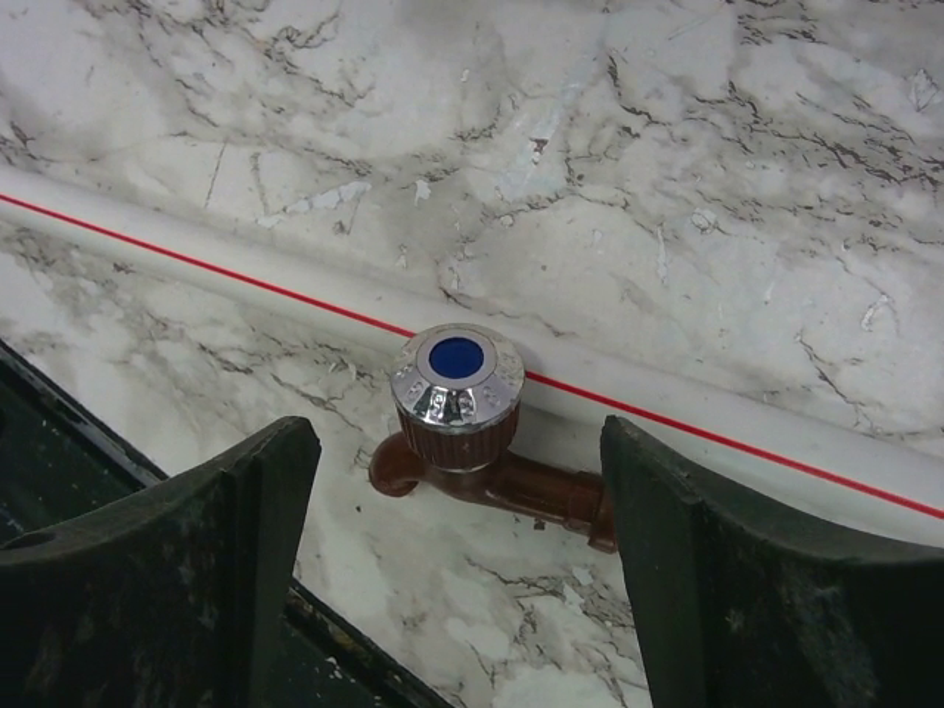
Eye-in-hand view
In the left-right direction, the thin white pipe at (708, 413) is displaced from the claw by 8 cm right.
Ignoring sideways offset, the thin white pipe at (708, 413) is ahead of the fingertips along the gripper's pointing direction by 2 cm.
